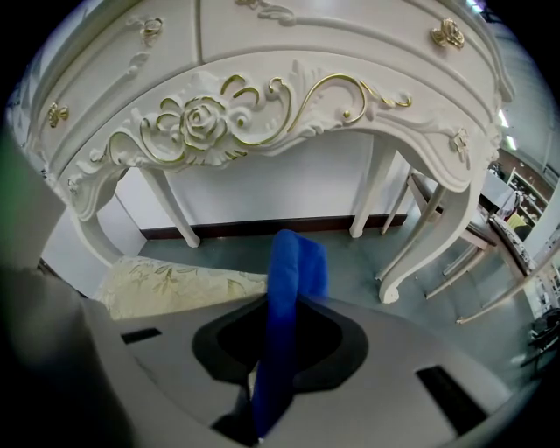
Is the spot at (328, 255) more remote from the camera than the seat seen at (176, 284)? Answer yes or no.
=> Yes.
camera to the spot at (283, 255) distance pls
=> 11.3 centimetres.
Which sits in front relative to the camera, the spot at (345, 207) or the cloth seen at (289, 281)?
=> The cloth seen at (289, 281).
